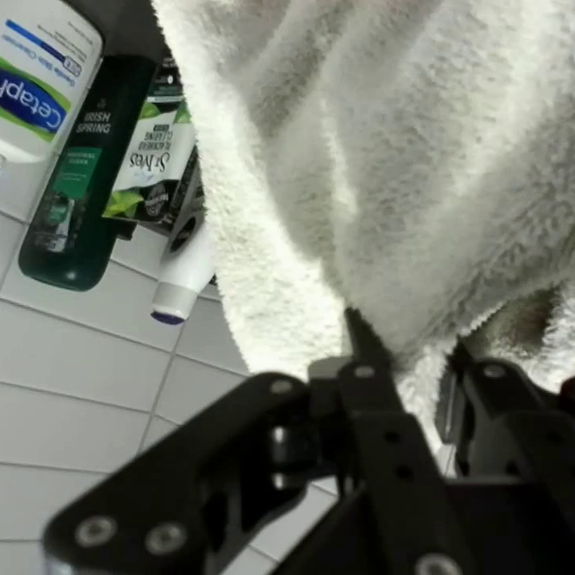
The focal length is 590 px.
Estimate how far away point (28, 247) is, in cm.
52.3
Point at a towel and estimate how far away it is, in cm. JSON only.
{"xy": [458, 144], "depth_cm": 14.6}
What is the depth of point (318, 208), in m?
0.170
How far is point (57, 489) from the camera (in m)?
0.608
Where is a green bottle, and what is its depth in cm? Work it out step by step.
Position in the image: (87, 176)
Edge pixels: (52, 285), (143, 56)
Apparent span = √((143 - 52)² + (285 - 56)²) = 246 px
Actual span ≈ 22.6 cm
Distance from the camera = focal length · actual span / apparent span = 590 · 22.6 / 246 = 54.2 cm
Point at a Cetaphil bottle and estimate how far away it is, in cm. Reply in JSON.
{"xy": [19, 88], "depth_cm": 47.2}
